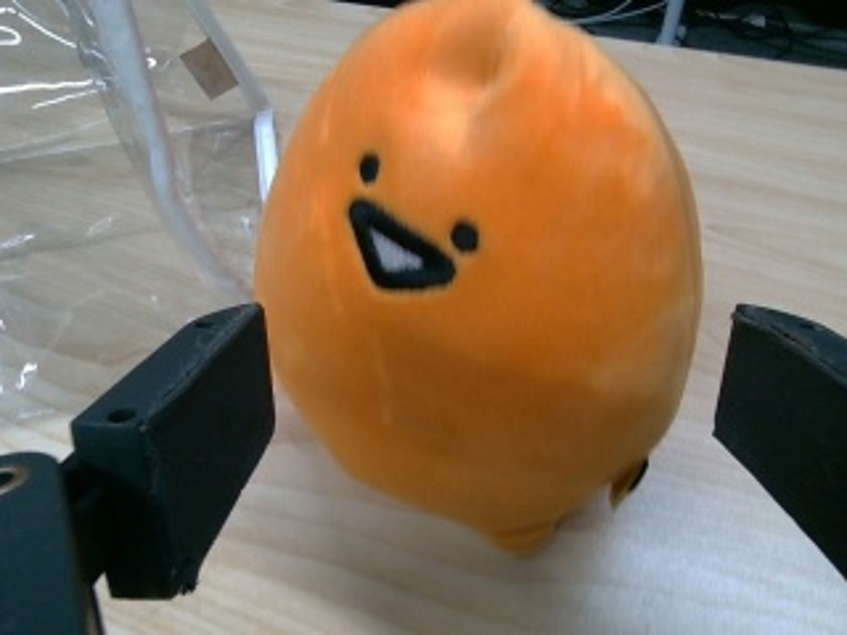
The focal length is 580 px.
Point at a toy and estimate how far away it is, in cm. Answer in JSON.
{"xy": [485, 265], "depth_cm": 10.6}
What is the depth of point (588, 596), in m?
0.17
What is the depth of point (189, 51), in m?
0.31
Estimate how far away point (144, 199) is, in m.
0.31
